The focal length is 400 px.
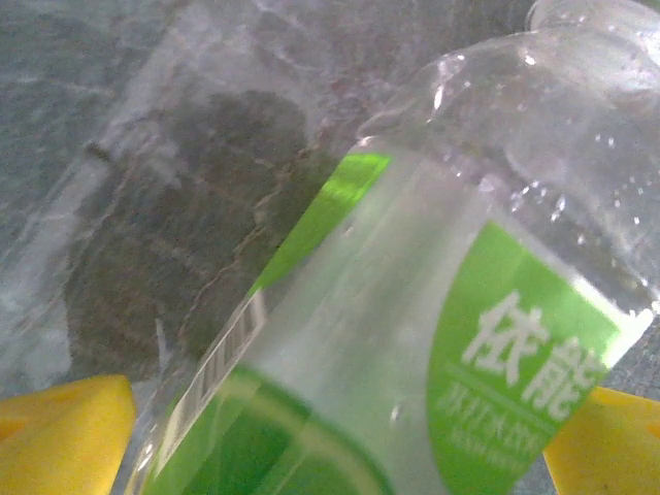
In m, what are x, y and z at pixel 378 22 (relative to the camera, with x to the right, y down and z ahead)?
(0.011, -0.055, 0.099)

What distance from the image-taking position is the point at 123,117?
9.2cm

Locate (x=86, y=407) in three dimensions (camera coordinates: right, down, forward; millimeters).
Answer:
(-47, 31, 76)

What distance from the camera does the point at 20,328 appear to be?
0.320 ft

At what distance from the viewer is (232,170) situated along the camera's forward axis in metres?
0.100

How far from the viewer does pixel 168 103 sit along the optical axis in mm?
93

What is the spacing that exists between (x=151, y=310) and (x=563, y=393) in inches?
3.67

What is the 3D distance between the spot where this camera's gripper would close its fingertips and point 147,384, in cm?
5.3

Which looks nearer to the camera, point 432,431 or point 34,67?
point 432,431

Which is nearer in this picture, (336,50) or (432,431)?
(432,431)

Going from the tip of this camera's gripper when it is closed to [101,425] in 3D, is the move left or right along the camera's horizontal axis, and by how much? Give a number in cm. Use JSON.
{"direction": "left", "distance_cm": 4.7}

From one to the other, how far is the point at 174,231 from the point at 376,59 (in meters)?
0.067

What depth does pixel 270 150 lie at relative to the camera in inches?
3.96

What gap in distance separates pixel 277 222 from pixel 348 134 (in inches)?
1.14

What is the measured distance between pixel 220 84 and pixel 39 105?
3.9 cm

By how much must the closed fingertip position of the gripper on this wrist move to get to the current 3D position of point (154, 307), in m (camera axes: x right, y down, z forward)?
(-0.047, -0.019, 0.010)

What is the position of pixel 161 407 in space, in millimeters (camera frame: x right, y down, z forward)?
(-48, 45, 110)

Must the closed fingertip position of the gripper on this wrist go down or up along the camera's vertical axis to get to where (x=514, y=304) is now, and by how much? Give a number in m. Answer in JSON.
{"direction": "up", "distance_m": 0.026}

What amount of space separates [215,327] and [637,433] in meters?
0.093

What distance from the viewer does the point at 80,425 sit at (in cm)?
7.5

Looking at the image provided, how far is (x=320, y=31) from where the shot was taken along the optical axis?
9.7cm

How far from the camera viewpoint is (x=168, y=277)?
0.103m

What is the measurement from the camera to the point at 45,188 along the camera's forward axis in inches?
3.62

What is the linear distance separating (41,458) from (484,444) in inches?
2.81
